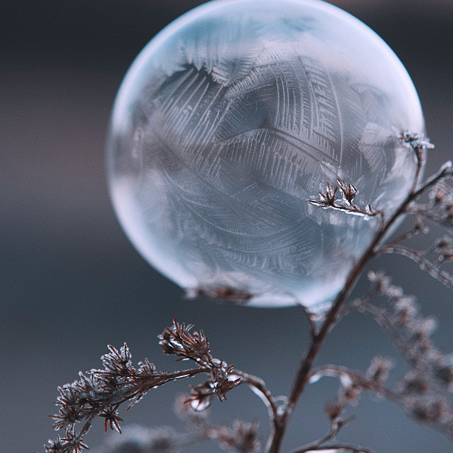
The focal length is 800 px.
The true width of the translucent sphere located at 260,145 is 4.8 centimeters.
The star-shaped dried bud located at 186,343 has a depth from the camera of 12.6 centimeters.
